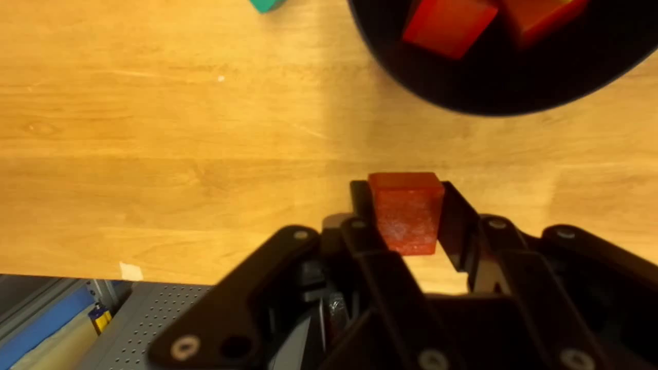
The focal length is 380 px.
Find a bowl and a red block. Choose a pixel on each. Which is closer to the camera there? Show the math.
Bowl: pixel (506, 81), depth: about 22.8 cm
Red block: pixel (407, 193), depth: about 14.9 cm
Comparison: 14.9 < 22.8
Closer: red block
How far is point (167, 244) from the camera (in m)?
0.374
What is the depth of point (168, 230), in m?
0.366
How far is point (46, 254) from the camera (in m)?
0.402
